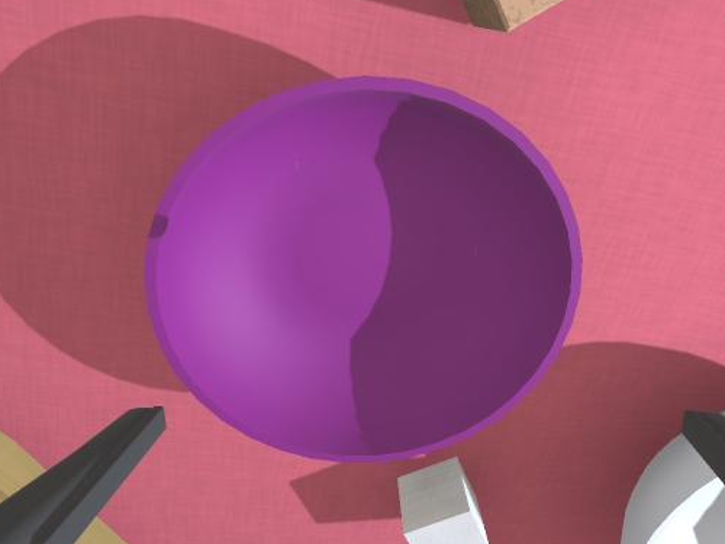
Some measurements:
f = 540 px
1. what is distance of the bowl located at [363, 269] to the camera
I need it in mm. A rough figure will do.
about 178 millimeters
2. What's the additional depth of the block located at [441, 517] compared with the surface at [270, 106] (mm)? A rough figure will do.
about 77 millimeters
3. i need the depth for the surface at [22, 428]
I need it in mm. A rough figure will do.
about 208 millimeters
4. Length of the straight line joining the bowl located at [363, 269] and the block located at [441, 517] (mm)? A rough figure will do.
about 100 millimeters
